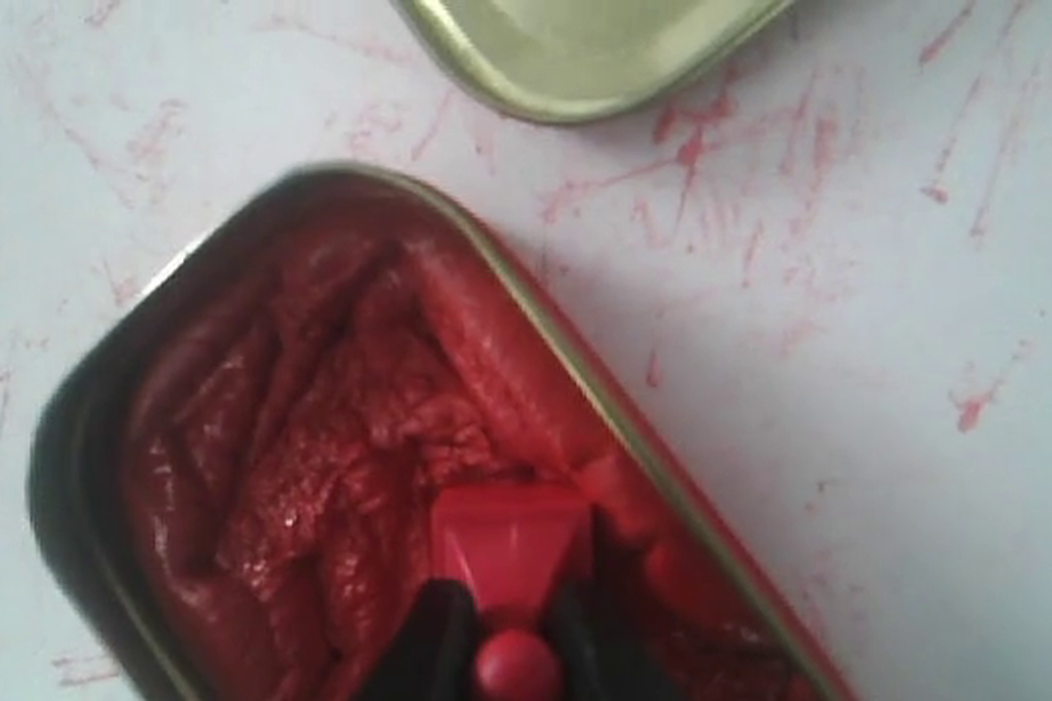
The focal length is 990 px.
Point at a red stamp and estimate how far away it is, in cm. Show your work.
Position in the image: (508, 540)
Opposite edges: (432, 554), (591, 554)
Size in pixels = 591 - 432 = 159 px
True size ≈ 1.8 cm
Depth = focal length × true size / size in pixels = 990 × 1.8 / 159 = 11.2 cm
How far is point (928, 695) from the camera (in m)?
0.140
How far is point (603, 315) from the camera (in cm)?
14.9
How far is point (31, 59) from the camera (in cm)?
17.1
